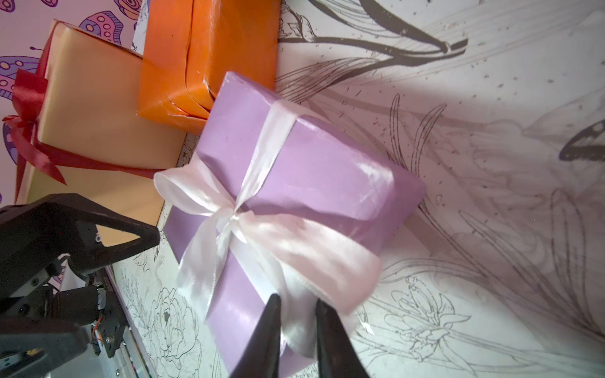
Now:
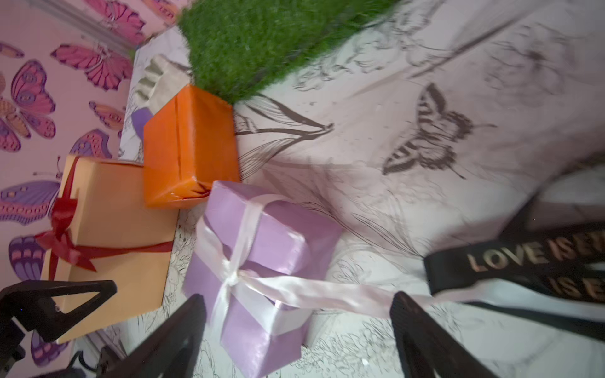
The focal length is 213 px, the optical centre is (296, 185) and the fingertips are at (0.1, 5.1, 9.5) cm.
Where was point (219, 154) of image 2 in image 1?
[250, 61]
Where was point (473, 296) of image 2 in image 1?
out of view
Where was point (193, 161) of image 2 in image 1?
[207, 55]
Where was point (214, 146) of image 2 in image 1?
[245, 44]
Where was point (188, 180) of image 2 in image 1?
[197, 86]
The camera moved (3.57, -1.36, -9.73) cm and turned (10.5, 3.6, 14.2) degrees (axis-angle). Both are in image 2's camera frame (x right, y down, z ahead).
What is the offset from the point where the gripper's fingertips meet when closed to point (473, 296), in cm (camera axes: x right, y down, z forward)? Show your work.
In image 1: out of view, so can't triangulate
Depth: about 15.9 cm
Right of the camera: about 13.2 cm
Down from the camera: about 7.8 cm
From the fingertips = (right, down, depth) - fingertips = (13.2, 7.8, 15.9) - (0.1, 5.1, 9.5) = (13.1, 2.7, 6.4) cm
Between the fingers? no
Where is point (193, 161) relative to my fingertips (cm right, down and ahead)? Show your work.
In image 1: (207, 55)
Lens distortion: small, but non-square pixels can throw off triangulation
Depth: about 26.7 cm
Right of the camera: about -13.1 cm
Down from the camera: about -2.8 cm
From the fingertips = (right, down, depth) - fingertips = (-13.1, -2.8, 26.7) - (0.1, 5.1, 9.5) = (-13.2, -7.9, 17.2) cm
Between the fingers? no
